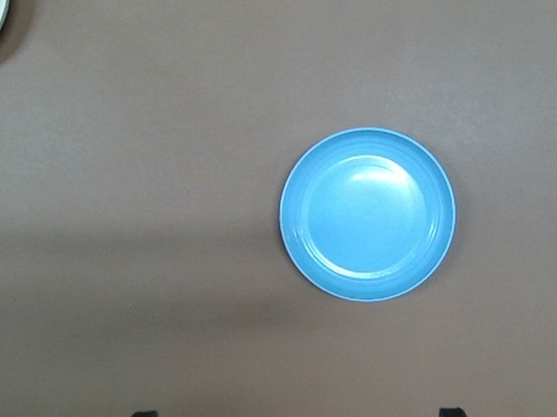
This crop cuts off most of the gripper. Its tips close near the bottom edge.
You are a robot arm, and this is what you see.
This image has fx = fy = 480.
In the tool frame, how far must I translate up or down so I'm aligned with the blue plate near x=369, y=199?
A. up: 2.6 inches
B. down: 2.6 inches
A
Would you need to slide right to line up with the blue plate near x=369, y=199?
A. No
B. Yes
B
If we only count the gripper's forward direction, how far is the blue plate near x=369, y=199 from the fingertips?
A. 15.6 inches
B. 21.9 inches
A
